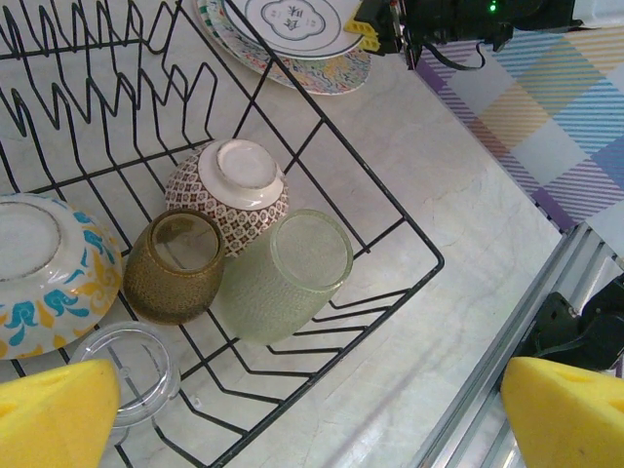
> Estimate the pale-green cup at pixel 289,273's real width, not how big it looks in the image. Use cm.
6.7 cm
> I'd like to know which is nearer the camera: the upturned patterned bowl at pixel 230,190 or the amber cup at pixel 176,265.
the amber cup
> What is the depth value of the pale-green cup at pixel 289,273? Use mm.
232 mm
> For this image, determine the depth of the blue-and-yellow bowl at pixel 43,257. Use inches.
9.1 in
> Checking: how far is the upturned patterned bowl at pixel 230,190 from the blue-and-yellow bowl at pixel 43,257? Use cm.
13.5 cm
